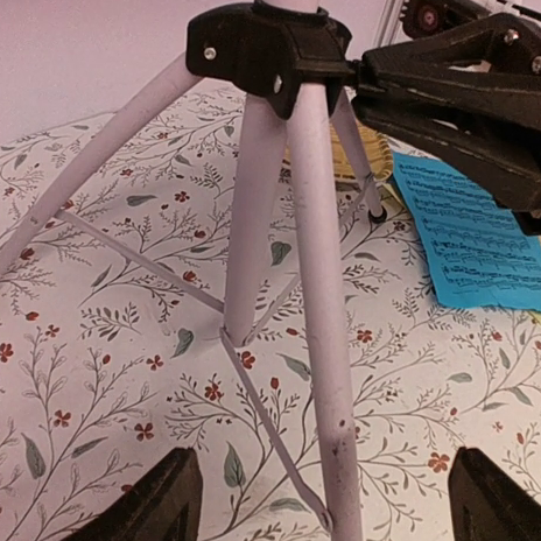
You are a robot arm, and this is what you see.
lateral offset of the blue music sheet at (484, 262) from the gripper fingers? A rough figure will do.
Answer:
Right: 182 millimetres
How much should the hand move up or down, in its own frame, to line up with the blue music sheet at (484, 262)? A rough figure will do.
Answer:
Down: 92 millimetres
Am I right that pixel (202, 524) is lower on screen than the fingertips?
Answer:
Yes
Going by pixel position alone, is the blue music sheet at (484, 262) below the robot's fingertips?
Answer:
No
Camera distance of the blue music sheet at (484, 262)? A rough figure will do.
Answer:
431 millimetres
